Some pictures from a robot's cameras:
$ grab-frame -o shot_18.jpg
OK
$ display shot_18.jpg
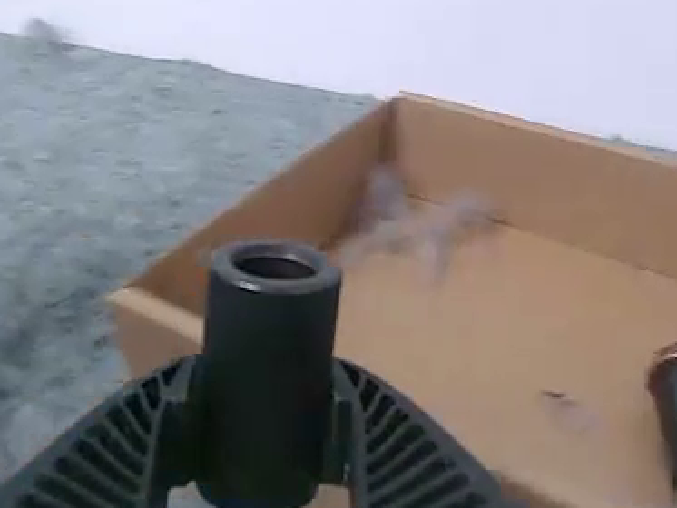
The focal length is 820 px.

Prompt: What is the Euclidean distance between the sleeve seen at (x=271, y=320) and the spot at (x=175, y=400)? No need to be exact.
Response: Approximately 17 millimeters.

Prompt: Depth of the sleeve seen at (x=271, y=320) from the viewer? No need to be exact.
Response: It's roughly 108 millimeters from the lens.

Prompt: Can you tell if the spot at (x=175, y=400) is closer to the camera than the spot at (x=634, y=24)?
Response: yep

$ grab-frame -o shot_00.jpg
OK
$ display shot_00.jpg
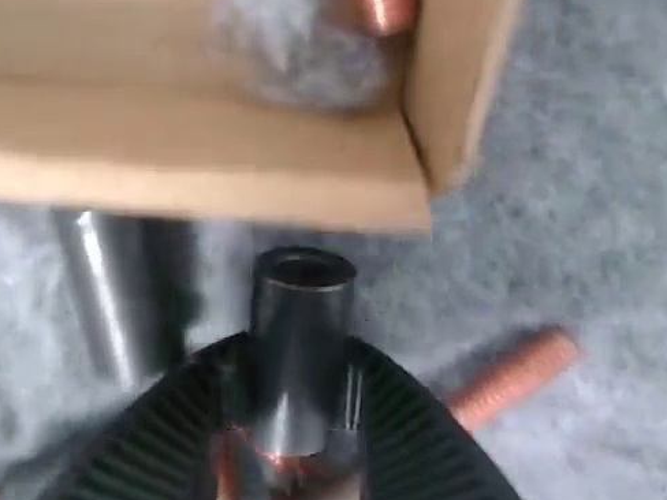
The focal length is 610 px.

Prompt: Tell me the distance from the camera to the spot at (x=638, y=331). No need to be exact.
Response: Roughly 125 millimeters from the viewpoint.

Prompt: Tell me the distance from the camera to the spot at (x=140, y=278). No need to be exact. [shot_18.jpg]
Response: Roughly 220 millimeters.

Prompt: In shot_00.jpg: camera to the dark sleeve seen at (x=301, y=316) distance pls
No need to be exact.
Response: I'd say 106 millimeters.

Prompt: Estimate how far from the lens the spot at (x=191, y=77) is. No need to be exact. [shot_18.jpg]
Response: 447 millimeters.

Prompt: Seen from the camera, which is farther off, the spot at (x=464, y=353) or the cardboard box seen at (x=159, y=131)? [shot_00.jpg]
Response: It's the spot at (x=464, y=353).

